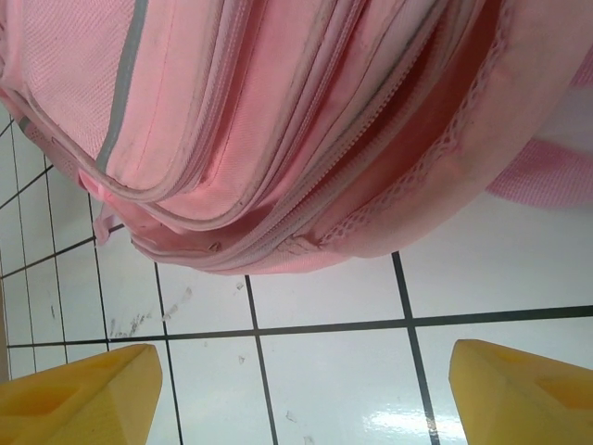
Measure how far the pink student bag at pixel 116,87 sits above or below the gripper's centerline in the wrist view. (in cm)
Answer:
up: 5.5
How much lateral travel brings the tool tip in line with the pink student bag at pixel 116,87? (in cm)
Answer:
left: 8.7
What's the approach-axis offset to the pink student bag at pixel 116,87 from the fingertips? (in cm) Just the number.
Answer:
11.3
